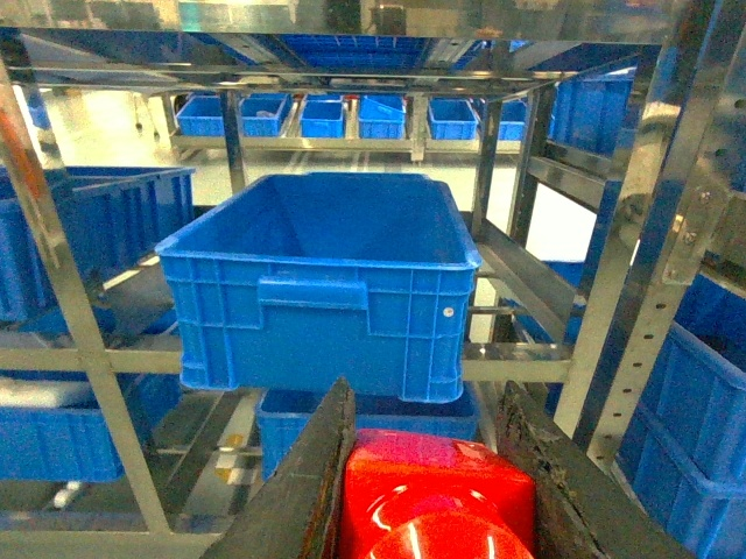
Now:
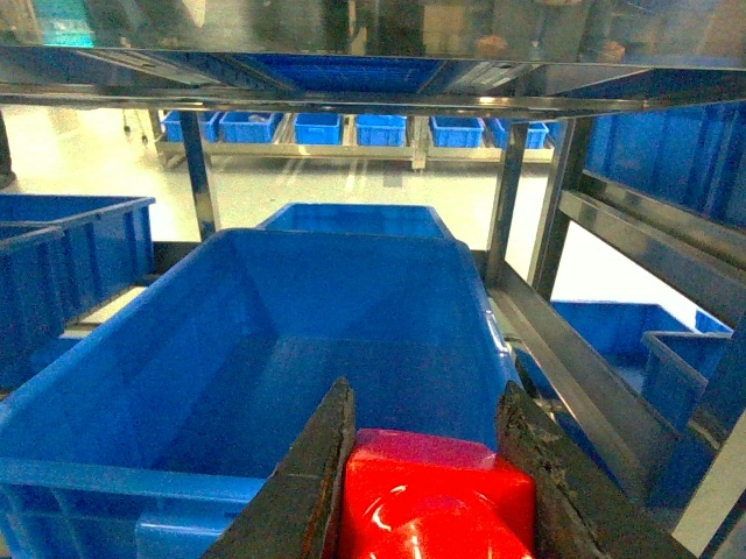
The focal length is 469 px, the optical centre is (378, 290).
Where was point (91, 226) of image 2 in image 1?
[152, 183]
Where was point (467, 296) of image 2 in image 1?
[445, 210]
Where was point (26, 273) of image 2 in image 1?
[115, 210]
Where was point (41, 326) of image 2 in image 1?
[123, 254]
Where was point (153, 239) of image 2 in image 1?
[193, 203]
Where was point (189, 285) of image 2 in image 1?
[249, 205]
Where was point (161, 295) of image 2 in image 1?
[235, 204]
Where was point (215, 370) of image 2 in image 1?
hidden
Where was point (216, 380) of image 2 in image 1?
hidden
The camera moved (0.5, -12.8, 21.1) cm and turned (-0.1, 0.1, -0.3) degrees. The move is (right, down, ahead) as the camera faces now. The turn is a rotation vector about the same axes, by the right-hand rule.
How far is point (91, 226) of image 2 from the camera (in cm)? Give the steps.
Same point in image 1: (152, 183)
Lens distortion: small
With the camera's turn undone = (152, 183) rotated by (0.1, -0.1, 0.3) degrees = (151, 181)
Parallax in x = 151 - 91 = 60 px
Pixels from centre = 151 - 378 = -227 px
Depth = (focal length * move right - pixels from centre * move ahead) / parallax = (469 * 0.5 - (-227) * 21.1) / 60 = (234.5 - (-4789.7)) / 60 = 5024.2 / 60 = 83.7 cm
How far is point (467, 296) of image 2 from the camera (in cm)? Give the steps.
Same point in image 1: (445, 210)
Lens distortion: small
With the camera's turn undone = (445, 210) rotated by (0.1, -0.1, 0.3) degrees = (445, 210)
Parallax in y = 210 - 296 = -86 px
Pixels from centre = 210 - 290 = -80 px
Depth = (focal length * move down - pixels from centre * move ahead) / parallax = (469 * (-12.8) - (-80) * 21.1) / (-86) = (-6003.2 - (-1688)) / (-86) = -4315.2 / (-86) = 50.2 cm
